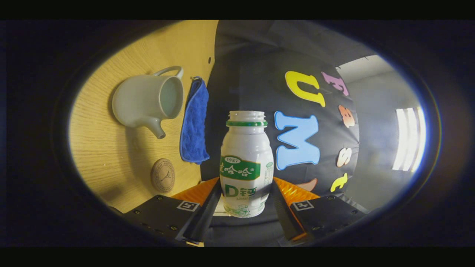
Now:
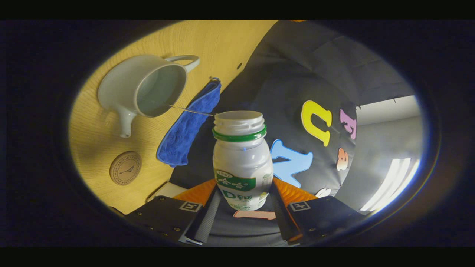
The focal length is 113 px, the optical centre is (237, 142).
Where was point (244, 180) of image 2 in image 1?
moved
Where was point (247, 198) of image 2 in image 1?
moved
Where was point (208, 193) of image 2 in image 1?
on the gripper
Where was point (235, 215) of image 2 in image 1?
hidden
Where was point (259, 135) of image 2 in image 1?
moved
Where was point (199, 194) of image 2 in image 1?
on the gripper
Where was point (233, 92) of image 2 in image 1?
[218, 84]
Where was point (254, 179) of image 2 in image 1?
moved
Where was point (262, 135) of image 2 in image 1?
moved
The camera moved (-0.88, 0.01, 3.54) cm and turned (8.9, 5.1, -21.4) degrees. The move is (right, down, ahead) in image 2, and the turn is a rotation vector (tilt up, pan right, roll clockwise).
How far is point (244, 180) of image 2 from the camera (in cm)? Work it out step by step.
In image 1: it moved, so can't triangulate
Depth ≈ 9.5 cm
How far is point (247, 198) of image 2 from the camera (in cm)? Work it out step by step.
In image 1: it moved, so can't triangulate
Depth ≈ 11.0 cm
